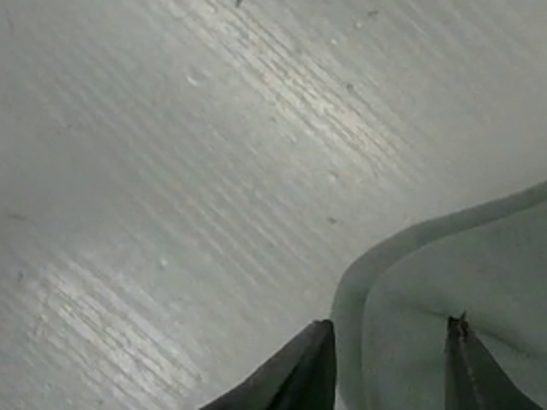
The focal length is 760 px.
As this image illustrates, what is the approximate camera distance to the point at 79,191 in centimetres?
19.7

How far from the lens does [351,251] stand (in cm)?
18.8

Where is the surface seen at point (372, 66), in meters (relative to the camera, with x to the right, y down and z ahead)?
(0.025, -0.035, 0.194)

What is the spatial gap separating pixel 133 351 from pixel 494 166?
10.0cm

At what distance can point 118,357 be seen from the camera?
0.191 meters

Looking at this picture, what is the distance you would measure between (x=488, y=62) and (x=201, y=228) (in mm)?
84

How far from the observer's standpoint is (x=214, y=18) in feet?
0.655

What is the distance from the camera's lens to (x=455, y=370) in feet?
0.403

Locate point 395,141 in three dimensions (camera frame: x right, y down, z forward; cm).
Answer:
(3.1, -1.6, 19.1)

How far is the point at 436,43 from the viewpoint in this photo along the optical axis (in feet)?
0.633

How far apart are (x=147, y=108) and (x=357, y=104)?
0.171ft

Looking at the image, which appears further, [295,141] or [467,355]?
[295,141]

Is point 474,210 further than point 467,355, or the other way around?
point 474,210

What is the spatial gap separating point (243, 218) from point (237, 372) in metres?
0.038

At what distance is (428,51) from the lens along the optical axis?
19.3 cm

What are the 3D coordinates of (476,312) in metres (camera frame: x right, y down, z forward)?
(0.050, 0.026, 0.181)

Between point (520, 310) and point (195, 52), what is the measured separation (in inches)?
4.09

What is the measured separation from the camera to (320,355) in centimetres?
13.0

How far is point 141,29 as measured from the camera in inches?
7.91

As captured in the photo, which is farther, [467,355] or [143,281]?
[143,281]

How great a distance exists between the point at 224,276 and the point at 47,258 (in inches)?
1.69
